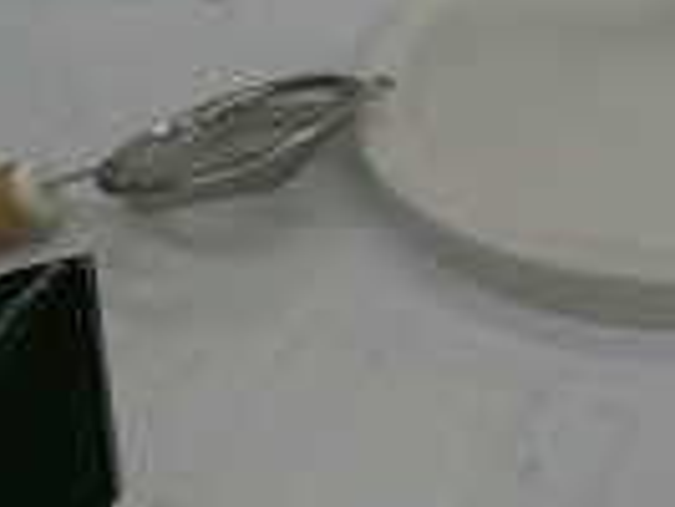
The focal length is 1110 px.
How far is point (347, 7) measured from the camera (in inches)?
14.33

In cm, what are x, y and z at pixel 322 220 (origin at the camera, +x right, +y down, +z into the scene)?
(-0.3, -0.8, 27.4)

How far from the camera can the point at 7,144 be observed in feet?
1.166

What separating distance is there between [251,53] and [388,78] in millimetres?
80

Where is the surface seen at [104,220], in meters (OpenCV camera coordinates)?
(-0.061, -0.009, 0.304)

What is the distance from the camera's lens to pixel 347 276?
252 mm

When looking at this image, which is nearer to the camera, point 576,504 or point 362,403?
point 576,504

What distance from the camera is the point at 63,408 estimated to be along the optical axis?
0.301 ft

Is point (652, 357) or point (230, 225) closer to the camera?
point (652, 357)

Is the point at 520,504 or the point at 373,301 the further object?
the point at 373,301

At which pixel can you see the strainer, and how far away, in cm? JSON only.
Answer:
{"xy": [230, 134], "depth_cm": 29.1}

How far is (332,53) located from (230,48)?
0.040 meters

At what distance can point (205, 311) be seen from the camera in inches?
10.17

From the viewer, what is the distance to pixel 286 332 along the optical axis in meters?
0.244

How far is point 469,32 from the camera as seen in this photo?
11.84 inches

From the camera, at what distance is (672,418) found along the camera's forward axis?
19.2 centimetres

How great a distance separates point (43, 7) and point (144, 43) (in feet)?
0.246

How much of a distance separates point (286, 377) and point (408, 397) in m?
0.029
